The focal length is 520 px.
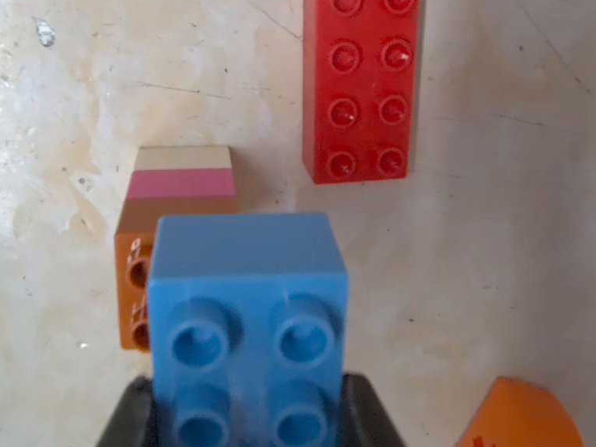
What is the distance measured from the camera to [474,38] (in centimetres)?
18.3

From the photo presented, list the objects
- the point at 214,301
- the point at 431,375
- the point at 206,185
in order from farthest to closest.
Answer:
1. the point at 431,375
2. the point at 206,185
3. the point at 214,301

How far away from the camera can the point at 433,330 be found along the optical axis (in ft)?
0.775

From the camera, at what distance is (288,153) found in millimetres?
188

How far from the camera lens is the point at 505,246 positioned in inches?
8.81

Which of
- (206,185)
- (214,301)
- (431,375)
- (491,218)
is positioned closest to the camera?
(214,301)

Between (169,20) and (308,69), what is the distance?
0.048 m

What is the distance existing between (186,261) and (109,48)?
0.103 meters

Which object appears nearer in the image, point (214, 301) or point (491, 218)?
point (214, 301)

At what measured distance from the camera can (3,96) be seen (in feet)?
0.521

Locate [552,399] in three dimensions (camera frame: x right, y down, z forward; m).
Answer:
(0.108, 0.067, 0.256)

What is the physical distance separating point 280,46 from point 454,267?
11.1 cm

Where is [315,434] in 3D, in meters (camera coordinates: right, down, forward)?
(0.002, 0.031, 0.094)

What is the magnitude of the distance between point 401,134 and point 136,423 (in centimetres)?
11.9

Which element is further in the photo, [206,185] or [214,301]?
[206,185]

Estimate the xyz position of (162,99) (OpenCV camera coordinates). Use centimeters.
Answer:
(-4.7, -4.0, 17.0)

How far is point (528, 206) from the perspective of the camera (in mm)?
218

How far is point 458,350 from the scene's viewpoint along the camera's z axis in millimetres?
243

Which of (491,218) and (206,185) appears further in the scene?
(491,218)

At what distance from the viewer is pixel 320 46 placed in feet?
0.503

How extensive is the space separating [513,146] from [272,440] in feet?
0.493

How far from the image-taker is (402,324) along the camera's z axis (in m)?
0.232

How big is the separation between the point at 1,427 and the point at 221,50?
0.168 metres
